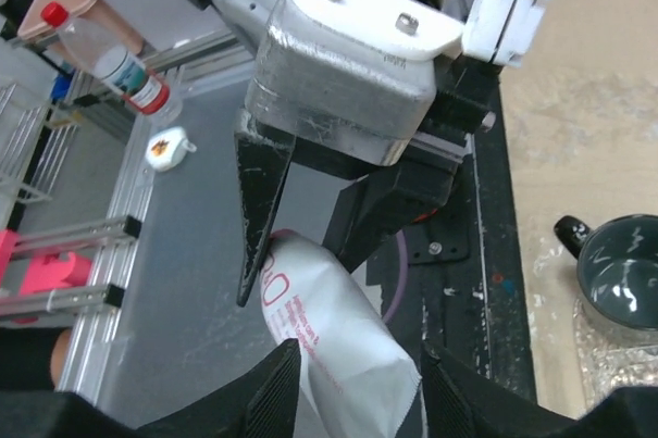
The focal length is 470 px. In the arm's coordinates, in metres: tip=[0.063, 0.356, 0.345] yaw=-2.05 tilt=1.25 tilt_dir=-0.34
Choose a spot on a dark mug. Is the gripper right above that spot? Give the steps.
Dark mug: at (646, 262)
Spot straight below the gripper: (360, 338)
Offset right in the picture ≈ 0.143 m
Offset up in the picture ≈ 0.123 m
Picture right, in the arm's axes = (cos(yaw), sin(yaw)) = (cos(-2.05), sin(-2.05)) = (-0.461, -0.887)
Picture up, in the arm's axes = (-sin(yaw), cos(yaw)) = (0.887, -0.461)
Move = offset right × picture right + offset up × picture up = 0.143 × (-0.461, -0.887) + 0.123 × (0.887, -0.461) = (0.043, -0.184) m
Goal = tip + move = (0.063, 0.356) + (0.043, -0.184) = (0.106, 0.172) m
Length of the move = √(0.043² + (-0.184)²) = 0.189 m
Lined up (within 0.02 m)? 0.189 ≥ 0.02, so no
